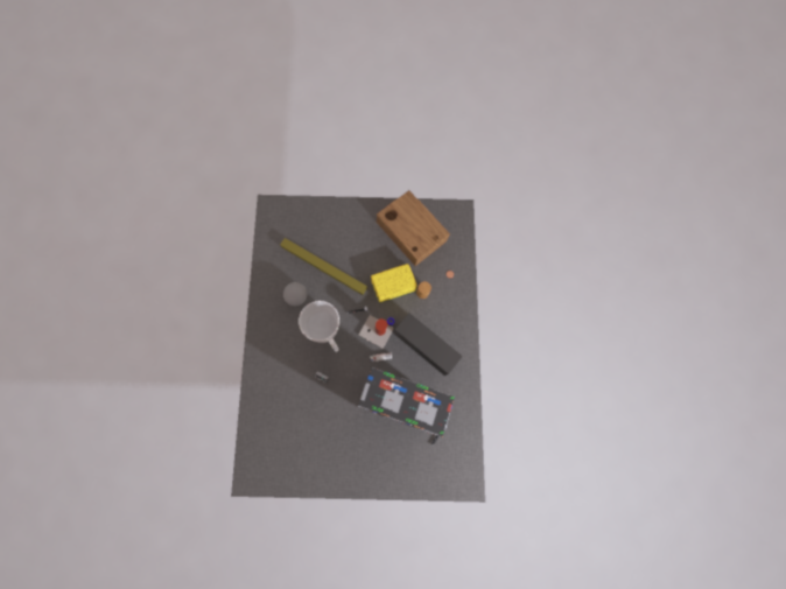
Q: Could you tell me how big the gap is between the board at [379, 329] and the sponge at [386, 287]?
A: 40 mm
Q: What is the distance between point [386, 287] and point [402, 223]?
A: 166 mm
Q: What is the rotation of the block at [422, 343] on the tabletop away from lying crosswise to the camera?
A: 39 deg
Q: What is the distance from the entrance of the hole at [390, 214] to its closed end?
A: 29 mm
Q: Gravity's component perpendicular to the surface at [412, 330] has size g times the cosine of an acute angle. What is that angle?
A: 0 deg
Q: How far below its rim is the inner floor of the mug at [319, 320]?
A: 81 mm
